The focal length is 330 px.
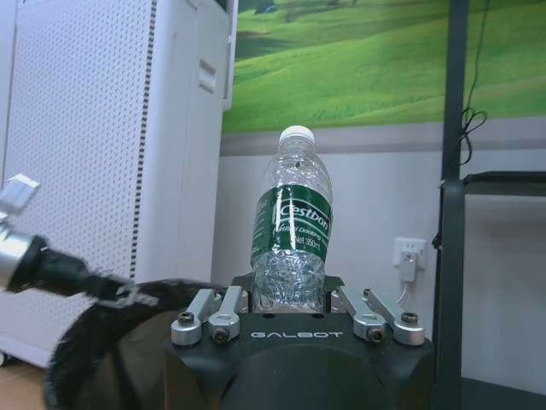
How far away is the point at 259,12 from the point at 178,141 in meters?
0.73

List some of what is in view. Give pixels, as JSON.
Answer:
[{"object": "bin", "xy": [110, 342]}]

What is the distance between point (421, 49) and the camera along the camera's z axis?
38.83 inches

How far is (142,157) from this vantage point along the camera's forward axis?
2.430ft

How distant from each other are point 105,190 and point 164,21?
1.343ft

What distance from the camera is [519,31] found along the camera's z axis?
884 millimetres

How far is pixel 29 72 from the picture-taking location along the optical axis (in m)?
0.92

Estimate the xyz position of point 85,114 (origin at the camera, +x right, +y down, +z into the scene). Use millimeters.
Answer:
(-449, -230, 816)

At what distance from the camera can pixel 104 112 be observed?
0.79m

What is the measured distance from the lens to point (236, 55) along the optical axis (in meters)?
1.27

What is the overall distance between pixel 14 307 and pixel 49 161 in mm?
413

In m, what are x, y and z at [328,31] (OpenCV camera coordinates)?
(0.203, -0.592, 1.113)

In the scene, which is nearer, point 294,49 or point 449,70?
point 449,70

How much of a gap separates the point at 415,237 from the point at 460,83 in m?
0.42

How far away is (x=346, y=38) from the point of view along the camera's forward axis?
1.08 m

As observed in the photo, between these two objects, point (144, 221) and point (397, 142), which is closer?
point (144, 221)

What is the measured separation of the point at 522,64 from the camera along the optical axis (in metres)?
0.88

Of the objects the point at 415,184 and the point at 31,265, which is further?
the point at 415,184
